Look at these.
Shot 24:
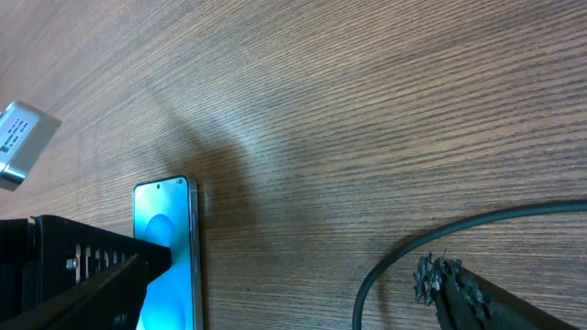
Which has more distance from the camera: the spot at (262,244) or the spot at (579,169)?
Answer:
The spot at (262,244).
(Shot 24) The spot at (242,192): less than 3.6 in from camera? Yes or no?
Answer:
No.
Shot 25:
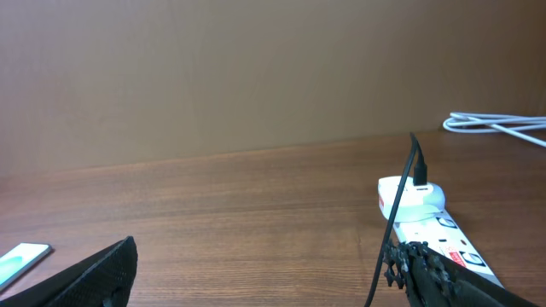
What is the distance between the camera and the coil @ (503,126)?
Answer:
Approx. 21.1 in.
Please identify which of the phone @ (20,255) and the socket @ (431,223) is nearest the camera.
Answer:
The socket.
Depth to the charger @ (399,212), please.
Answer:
Approx. 12.7 in.
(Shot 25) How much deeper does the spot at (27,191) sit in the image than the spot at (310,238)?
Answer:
Approx. 10.8 in.
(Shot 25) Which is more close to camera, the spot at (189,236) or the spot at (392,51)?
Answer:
The spot at (189,236).
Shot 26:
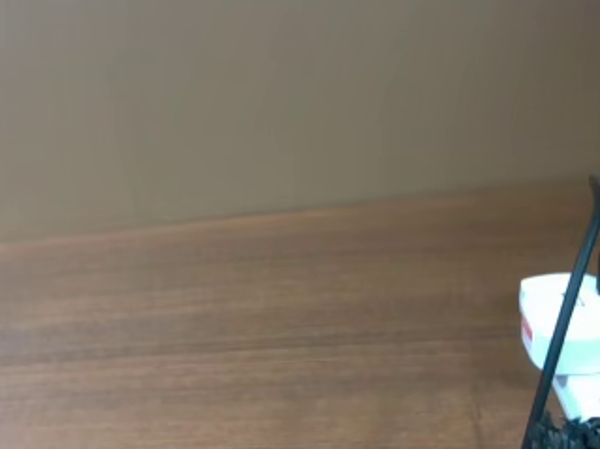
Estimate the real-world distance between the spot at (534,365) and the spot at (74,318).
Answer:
Approx. 13.9 in.
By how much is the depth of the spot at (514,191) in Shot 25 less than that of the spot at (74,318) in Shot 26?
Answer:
4.9 in.
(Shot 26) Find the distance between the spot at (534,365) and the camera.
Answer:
Approx. 14.7 in.
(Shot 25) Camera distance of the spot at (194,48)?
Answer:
Approx. 22.0 in.
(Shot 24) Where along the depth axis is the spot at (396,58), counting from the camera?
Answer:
Approx. 5.7 in.
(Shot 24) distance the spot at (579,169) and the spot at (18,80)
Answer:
Approx. 23.6 in.
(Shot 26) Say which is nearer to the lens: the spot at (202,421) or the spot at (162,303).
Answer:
The spot at (202,421).
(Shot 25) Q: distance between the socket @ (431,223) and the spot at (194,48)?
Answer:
Approx. 20.1 in.
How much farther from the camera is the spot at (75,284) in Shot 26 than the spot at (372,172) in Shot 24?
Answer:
16.2 in.
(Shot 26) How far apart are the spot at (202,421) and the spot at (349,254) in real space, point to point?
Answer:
Approx. 8.4 in.
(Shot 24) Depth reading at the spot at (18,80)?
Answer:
Approx. 16.6 in.
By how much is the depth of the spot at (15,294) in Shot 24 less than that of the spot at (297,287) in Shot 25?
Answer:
6.4 in.
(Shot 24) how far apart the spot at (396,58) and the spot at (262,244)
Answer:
Approx. 4.8 in.
